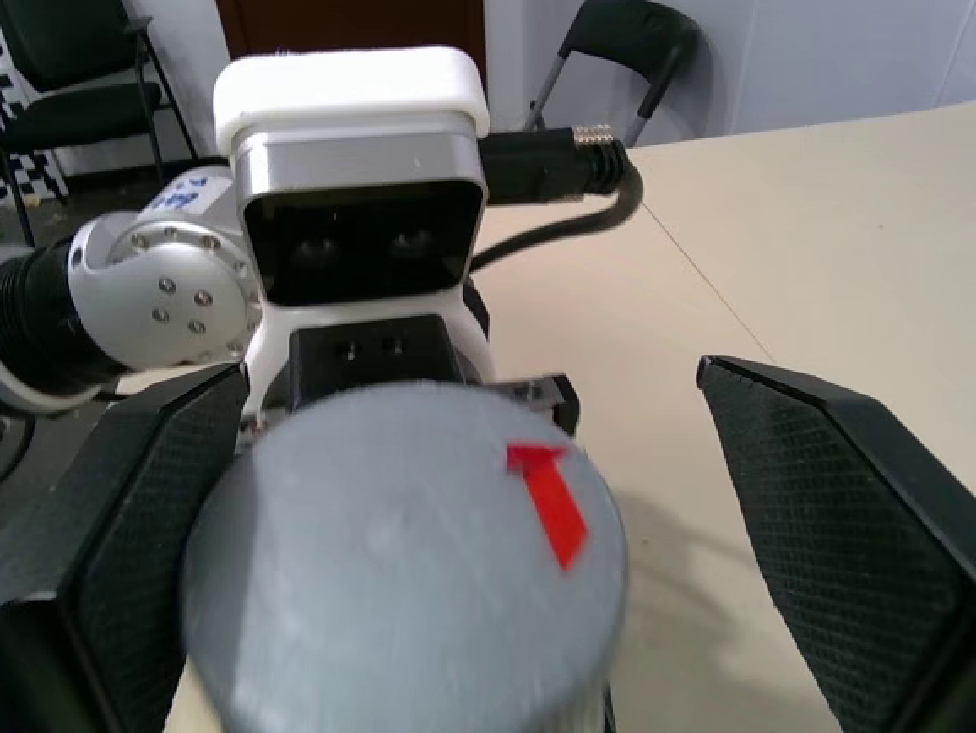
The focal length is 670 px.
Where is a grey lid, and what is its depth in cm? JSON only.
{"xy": [377, 588], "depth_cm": 6.5}
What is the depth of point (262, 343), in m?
0.143
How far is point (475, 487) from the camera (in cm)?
7.4
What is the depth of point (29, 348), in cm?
23.3
